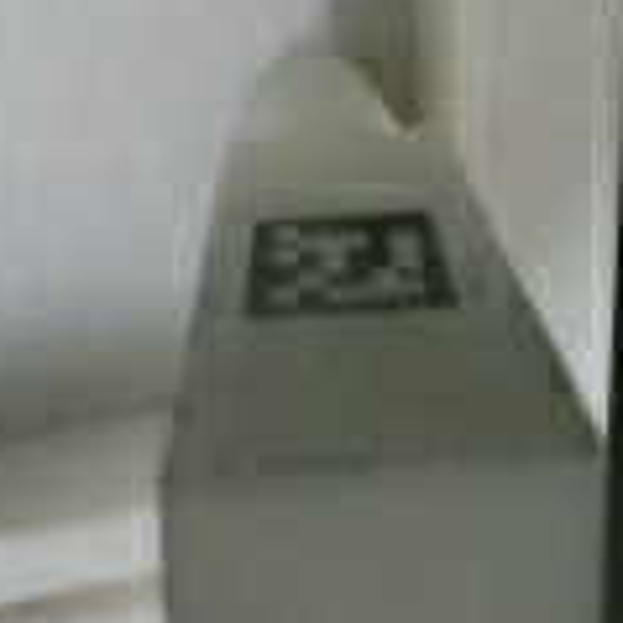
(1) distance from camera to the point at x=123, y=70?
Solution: 14.2 cm.
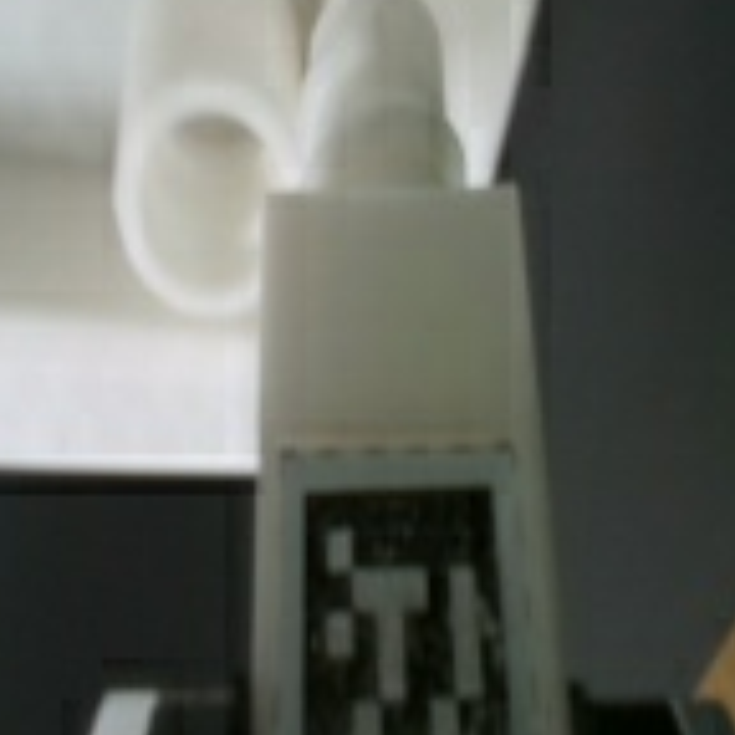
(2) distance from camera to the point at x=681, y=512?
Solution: 25.5 cm.
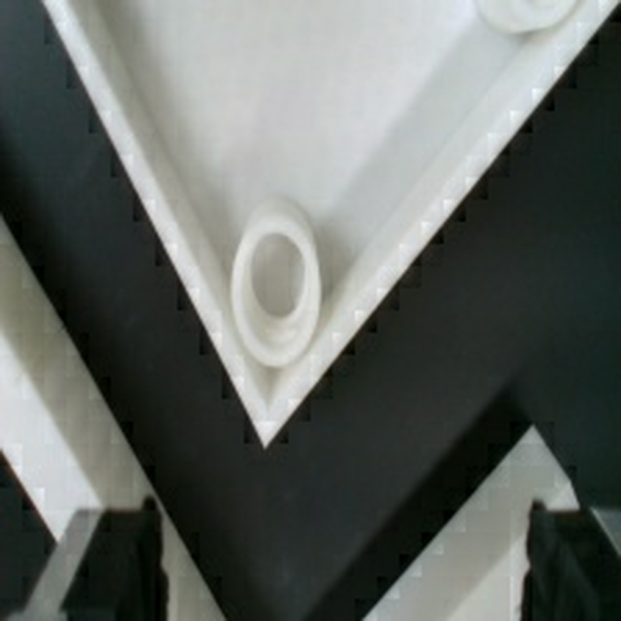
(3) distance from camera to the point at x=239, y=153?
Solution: 17.1 cm.
